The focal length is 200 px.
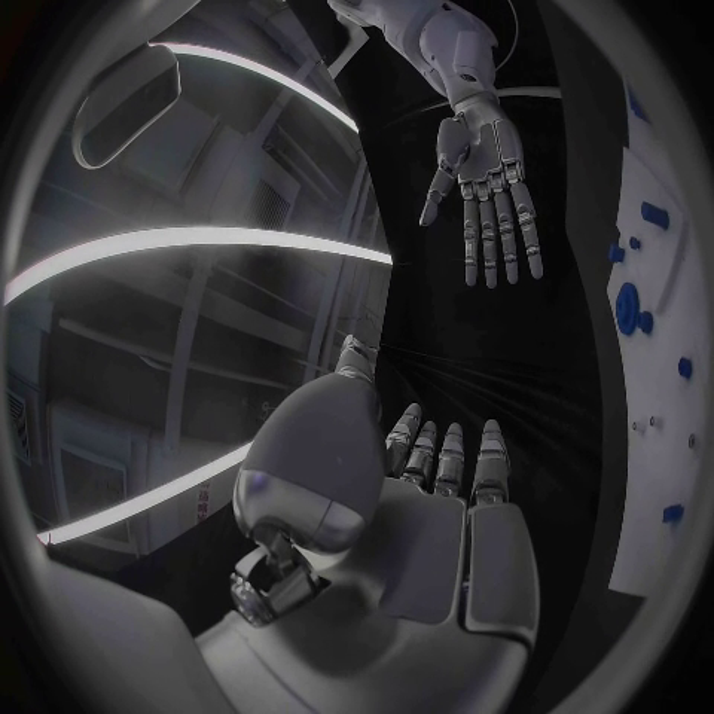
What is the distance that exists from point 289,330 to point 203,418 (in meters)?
1.207

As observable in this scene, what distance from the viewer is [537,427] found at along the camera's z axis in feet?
2.512

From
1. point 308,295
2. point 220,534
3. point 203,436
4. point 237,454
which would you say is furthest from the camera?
point 308,295

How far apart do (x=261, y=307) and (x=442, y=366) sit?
1.810 metres

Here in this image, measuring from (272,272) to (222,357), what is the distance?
0.895 meters

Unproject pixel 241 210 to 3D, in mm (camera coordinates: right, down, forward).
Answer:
(-1242, -1235, 1708)

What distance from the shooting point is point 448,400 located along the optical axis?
3.662ft

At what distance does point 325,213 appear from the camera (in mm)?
2515

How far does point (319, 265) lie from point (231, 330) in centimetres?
125.7

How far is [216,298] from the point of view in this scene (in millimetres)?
1604

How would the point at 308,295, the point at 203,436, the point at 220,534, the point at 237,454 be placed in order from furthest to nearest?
the point at 308,295 > the point at 203,436 > the point at 237,454 > the point at 220,534

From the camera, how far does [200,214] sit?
1.403 meters

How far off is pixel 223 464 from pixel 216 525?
0.622 metres

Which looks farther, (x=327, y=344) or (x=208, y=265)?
(x=327, y=344)

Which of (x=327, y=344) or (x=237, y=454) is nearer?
(x=237, y=454)

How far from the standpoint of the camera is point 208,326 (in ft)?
5.189

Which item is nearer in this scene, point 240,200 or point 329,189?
point 240,200

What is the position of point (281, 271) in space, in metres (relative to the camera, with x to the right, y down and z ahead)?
(-0.882, -0.778, 2.112)

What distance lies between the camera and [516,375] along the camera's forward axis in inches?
37.41

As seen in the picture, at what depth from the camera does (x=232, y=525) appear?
0.612m

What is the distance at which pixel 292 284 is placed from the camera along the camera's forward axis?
223.1 cm

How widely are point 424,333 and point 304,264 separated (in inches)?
66.33

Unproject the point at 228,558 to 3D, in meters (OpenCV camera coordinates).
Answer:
(-0.479, 0.580, 0.507)
